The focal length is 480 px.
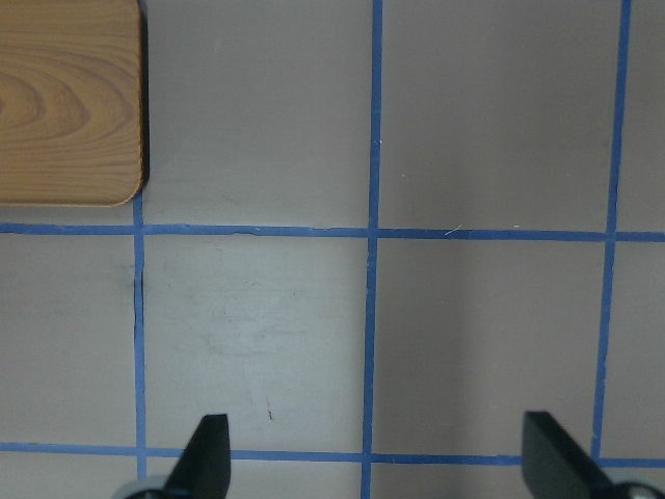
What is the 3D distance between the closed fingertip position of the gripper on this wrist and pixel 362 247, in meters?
0.338

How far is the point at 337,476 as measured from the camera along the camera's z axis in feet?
1.681

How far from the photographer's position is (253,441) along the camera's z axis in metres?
0.511

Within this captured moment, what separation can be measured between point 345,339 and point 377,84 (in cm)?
26.1

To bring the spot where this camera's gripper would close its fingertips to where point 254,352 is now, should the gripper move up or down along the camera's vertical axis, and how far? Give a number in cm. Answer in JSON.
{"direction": "down", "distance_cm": 5.1}

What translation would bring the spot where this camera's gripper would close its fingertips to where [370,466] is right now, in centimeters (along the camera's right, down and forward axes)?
(2.4, 17.3, 35.0)

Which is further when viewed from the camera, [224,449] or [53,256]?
[53,256]

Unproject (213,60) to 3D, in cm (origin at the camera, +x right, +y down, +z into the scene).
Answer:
(-12.4, -18.8, 48.1)

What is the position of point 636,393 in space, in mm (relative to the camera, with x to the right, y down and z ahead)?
(312, 151, 499)

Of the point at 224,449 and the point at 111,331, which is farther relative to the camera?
the point at 111,331

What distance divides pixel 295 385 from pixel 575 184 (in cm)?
35.2

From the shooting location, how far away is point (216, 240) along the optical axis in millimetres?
495

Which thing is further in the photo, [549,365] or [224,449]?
[549,365]

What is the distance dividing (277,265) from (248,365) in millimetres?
110

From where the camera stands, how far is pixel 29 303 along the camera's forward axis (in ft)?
1.652

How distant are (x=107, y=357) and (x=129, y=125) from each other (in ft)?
0.794

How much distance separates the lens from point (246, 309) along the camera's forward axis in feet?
1.640

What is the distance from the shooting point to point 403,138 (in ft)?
1.587

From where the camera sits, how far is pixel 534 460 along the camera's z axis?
0.138 metres

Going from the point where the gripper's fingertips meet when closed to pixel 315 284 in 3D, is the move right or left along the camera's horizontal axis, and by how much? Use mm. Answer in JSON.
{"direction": "left", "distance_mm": 34}

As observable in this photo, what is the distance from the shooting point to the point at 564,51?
18.65 inches

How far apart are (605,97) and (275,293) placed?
15.16 inches

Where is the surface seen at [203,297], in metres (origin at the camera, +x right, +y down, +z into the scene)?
(-0.139, 0.051, 0.500)

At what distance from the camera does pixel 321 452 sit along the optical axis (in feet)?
1.674

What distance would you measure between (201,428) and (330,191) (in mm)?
372
